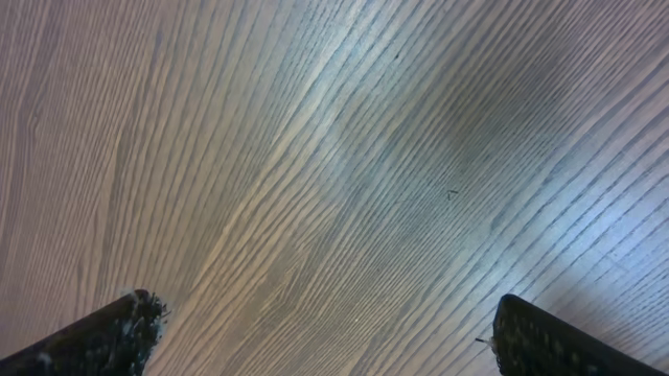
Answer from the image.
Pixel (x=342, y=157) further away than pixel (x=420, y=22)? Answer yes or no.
Yes
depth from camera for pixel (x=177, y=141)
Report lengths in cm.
Depth: 28.6 cm.
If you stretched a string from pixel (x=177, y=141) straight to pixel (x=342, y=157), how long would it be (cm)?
They're about 14.3 cm apart.
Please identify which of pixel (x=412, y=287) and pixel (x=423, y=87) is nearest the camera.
It looks like pixel (x=423, y=87) is nearer.
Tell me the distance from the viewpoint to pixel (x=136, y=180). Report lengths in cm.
Depth: 30.9 cm.
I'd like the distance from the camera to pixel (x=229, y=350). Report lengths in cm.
I'd say 35.0 cm.
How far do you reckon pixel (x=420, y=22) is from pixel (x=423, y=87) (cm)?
roughly 4.0 cm
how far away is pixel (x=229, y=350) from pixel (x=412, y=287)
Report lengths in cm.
20.6 cm
